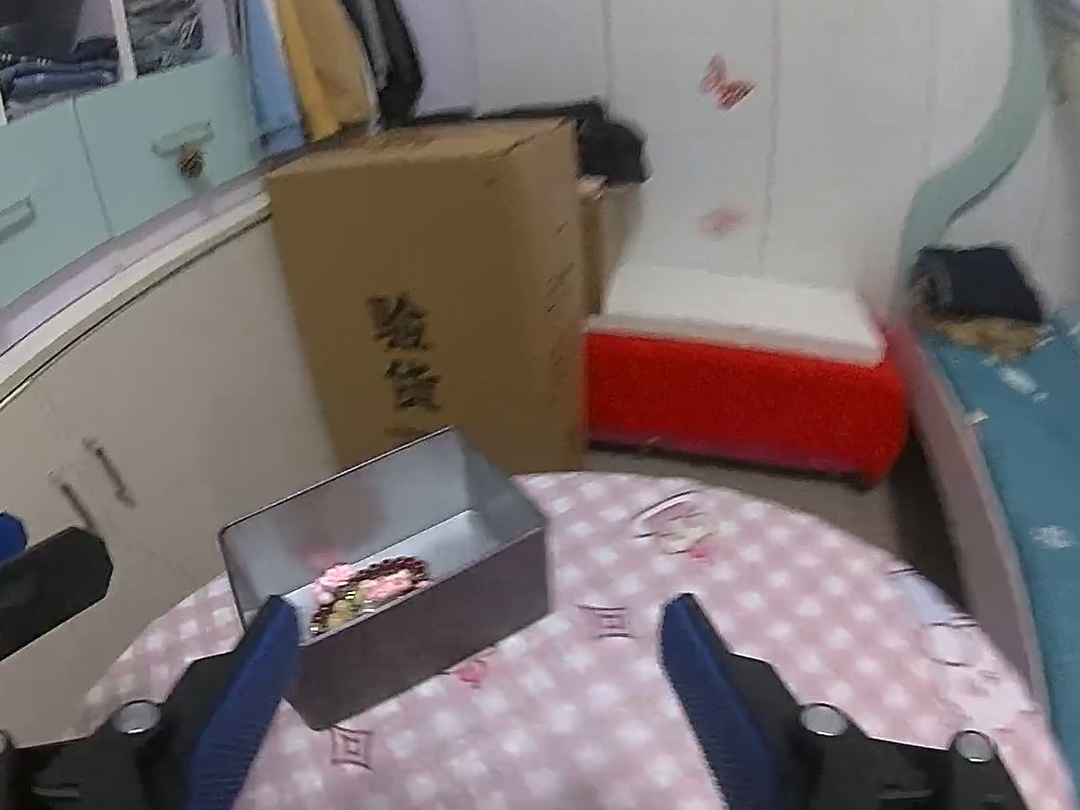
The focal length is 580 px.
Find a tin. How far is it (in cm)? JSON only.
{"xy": [424, 632], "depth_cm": 25.2}
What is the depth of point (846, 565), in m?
0.288
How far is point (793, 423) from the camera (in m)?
1.167
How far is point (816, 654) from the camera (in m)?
0.250
